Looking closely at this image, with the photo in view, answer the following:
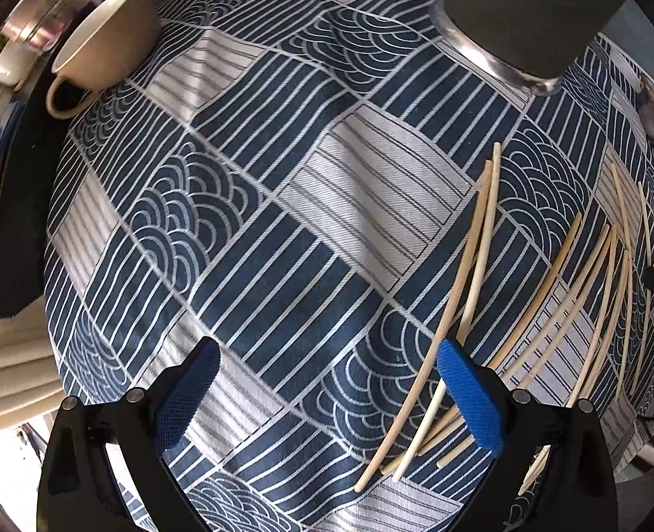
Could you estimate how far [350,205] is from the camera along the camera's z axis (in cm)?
12.9

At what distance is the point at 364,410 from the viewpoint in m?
0.13

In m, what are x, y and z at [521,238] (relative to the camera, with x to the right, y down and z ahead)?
(0.110, -0.015, 0.122)

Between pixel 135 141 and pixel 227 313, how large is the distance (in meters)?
0.14

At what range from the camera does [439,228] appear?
12.6 cm

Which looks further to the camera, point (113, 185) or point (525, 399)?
point (113, 185)

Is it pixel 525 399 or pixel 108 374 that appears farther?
pixel 108 374

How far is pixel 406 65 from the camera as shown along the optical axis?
0.422 feet

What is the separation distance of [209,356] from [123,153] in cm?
16.1

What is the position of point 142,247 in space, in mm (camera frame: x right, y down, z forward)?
(-113, -11, 137)

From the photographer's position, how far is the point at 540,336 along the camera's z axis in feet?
0.39

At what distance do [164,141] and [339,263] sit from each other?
13.6 centimetres

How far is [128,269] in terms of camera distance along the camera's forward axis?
0.14 m

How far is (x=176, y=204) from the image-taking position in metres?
0.14

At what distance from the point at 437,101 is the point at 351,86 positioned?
0.169 ft

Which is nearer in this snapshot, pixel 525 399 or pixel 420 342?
pixel 525 399

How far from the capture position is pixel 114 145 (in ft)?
0.46

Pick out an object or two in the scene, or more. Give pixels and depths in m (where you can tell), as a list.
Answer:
- patterned tablecloth [284, 241]: 0.131 m
- beige mug [105, 44]
